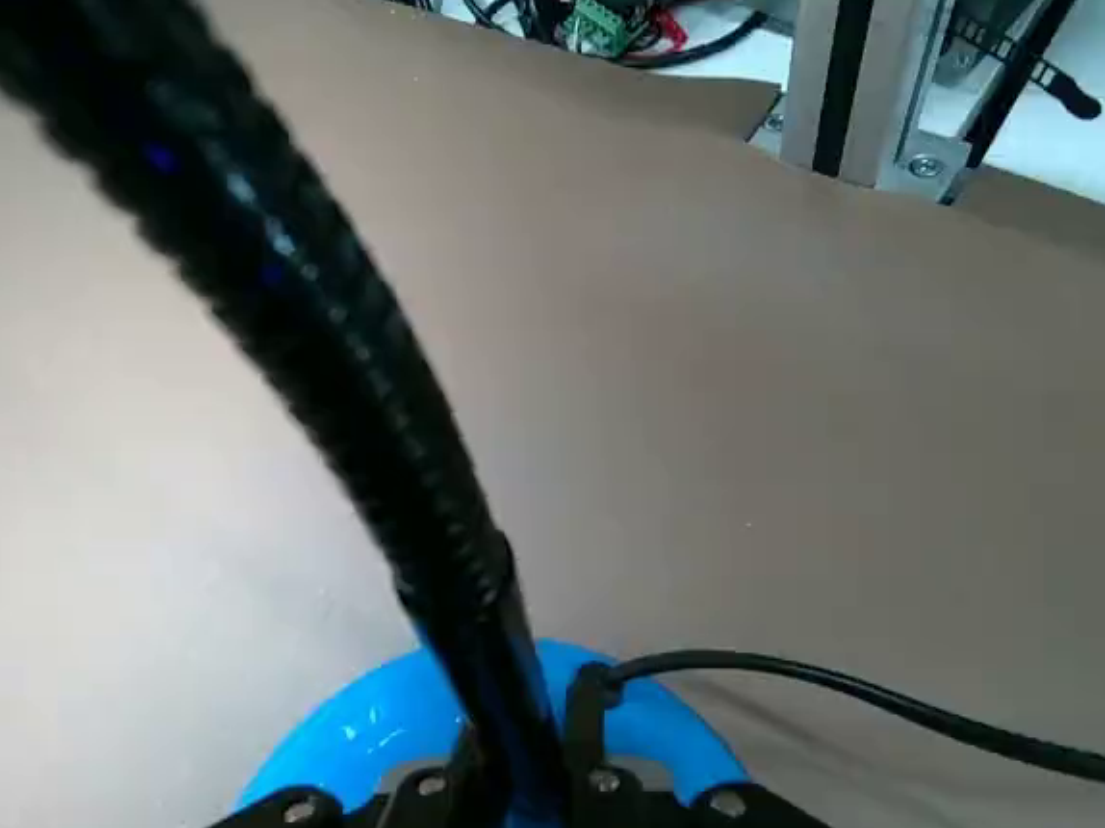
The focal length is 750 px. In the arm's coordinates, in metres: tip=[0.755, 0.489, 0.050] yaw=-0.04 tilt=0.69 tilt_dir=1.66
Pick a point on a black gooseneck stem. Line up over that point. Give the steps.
Black gooseneck stem: at (380, 395)
Going straight down, the gripper lands at: (543, 717)
Gap right in the image ≈ 0.007 m, ignoring height (the point only appears left of the landing spot because of the viewpoint)
Gap up in the image ≈ -0.006 m, ignoring height (the point only appears above the landing spot because of the viewpoint)
Image right, in the arm's axes = (cos(yaw), sin(yaw)) = (cos(-0.04), sin(-0.04)) = (0.999, -0.040)
Image up, in the arm's axes = (-sin(yaw), cos(yaw)) = (0.040, 0.999)
Move = gap right × image right + gap up × image up = 0.007 × (0.999, -0.040) + (-0.006) × (0.040, 0.999) = (0.007, -0.006) m
New position = tip + move = (0.755, 0.489) + (0.007, -0.006) = (0.762, 0.483) m
Distance to move = √(0.007² + (-0.006)²) = 0.009 m
Lined up before moving (within 0.02 m)? 0.009 < 0.02, so yes
